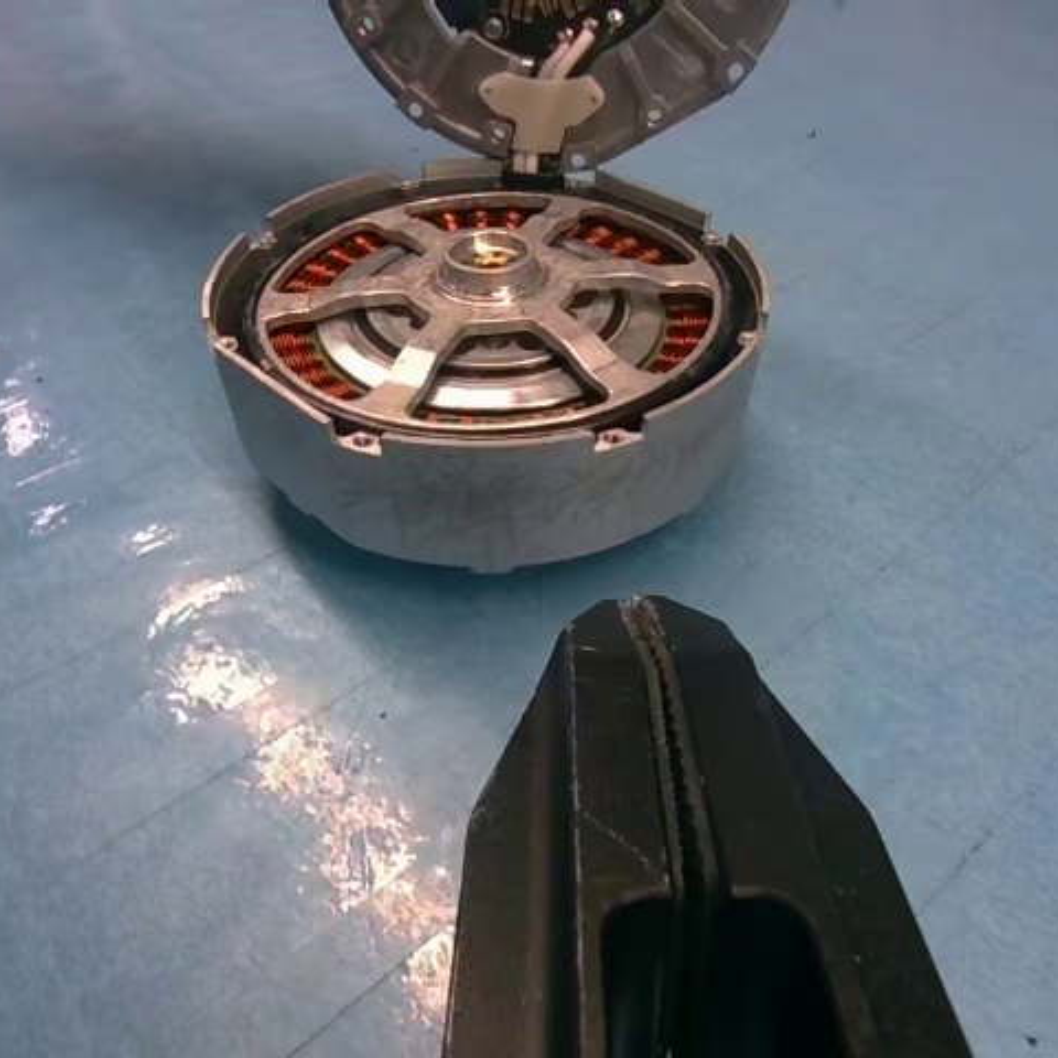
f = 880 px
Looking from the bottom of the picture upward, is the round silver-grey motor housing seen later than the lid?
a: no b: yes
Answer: a
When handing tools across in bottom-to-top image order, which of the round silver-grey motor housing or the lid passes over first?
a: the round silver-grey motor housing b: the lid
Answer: a
